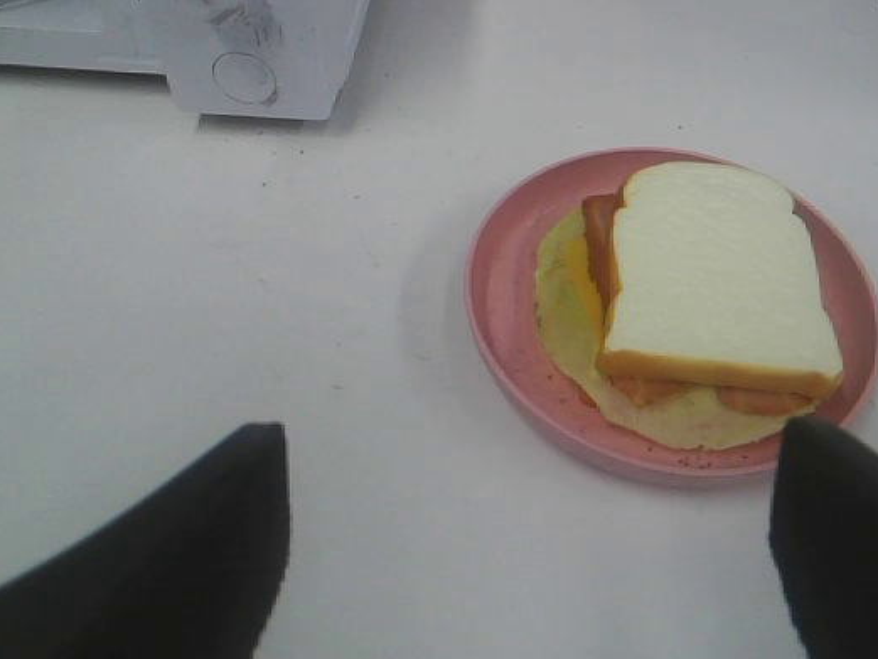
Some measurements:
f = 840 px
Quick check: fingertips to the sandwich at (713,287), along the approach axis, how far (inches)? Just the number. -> 10.3
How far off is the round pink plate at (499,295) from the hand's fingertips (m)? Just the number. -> 0.320
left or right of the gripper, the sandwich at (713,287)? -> right
